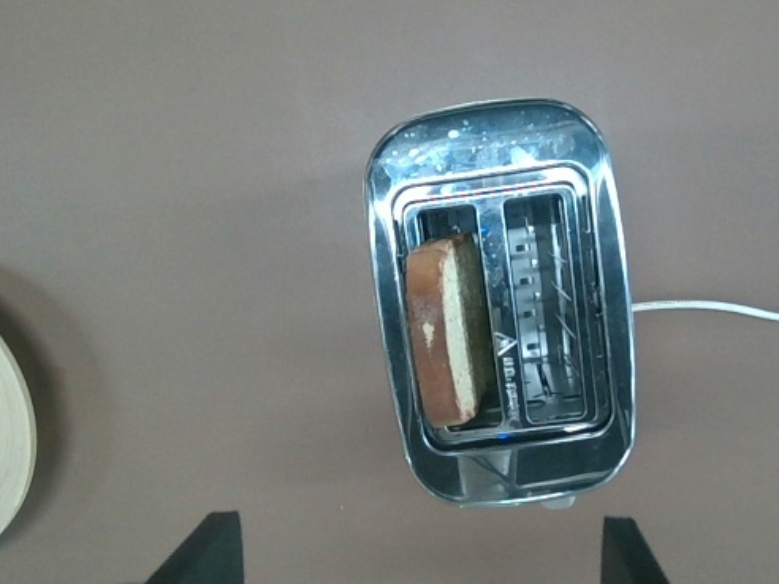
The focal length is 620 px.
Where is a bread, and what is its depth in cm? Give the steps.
Location: (445, 296)
Edge pixels: (437, 239), (462, 422)
Size in the image = √((462 - 437)² + (422 - 239)²) = 185 px
True size ≈ 10.5 cm
Depth = focal length · true size / size in the image = 620 · 10.5 / 185 = 35.2 cm
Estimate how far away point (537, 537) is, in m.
0.59
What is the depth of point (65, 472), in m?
0.59
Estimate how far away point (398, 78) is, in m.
0.53
